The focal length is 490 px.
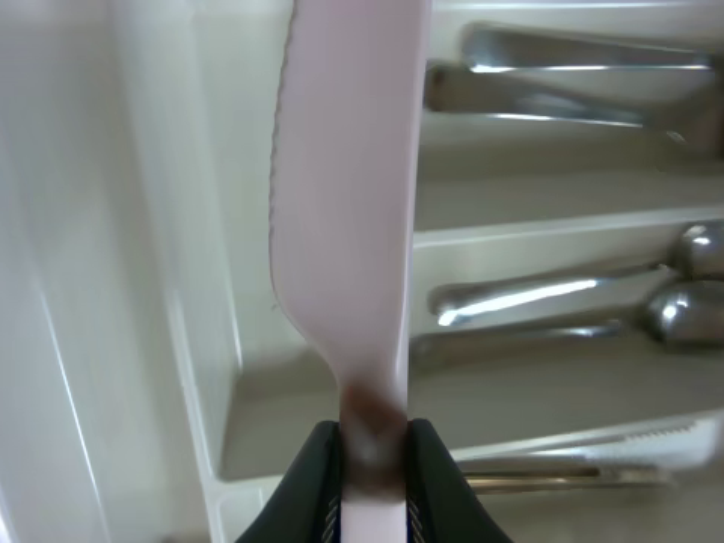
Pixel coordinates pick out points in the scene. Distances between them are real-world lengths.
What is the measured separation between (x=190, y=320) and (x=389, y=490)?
0.528ft

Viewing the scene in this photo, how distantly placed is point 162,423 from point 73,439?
0.042 metres

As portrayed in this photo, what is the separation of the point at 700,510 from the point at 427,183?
0.261 m

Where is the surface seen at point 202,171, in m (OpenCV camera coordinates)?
(-0.068, -0.043, 0.211)

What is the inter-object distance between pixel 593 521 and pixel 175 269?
27.4 centimetres

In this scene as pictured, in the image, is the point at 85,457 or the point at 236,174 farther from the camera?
the point at 85,457

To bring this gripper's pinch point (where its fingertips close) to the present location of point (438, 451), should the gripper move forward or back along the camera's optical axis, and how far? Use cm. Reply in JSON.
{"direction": "back", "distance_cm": 1.8}

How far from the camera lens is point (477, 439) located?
0.720 feet

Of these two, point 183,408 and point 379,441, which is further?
point 183,408

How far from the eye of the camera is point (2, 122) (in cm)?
19.9

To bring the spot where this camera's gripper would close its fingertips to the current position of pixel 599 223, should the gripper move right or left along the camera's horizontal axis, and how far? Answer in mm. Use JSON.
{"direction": "right", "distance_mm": 93}

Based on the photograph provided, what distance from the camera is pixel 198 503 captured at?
26.1cm

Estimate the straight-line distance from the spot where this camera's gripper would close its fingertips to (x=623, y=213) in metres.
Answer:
0.154

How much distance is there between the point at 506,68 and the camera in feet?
0.701

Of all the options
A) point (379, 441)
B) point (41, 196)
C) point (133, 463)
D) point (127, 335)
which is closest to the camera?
point (379, 441)

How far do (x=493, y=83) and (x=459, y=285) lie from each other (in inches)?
3.72

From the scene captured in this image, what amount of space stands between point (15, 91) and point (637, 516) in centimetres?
38.2

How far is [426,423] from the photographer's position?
0.293 ft

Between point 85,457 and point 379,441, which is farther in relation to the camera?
point 85,457

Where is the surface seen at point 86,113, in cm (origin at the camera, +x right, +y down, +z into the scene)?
(-11.1, -6.4, 20.1)

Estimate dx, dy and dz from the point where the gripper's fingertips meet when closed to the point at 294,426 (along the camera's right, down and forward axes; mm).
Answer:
(-34, 38, 135)

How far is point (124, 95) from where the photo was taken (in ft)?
0.654

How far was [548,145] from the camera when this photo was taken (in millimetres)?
224

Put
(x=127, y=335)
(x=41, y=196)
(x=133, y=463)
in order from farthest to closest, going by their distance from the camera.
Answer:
(x=133, y=463) → (x=127, y=335) → (x=41, y=196)

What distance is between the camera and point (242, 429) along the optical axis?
0.231 metres

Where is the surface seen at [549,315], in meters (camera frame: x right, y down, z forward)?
(0.098, 0.023, 0.251)

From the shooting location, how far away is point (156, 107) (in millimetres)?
202
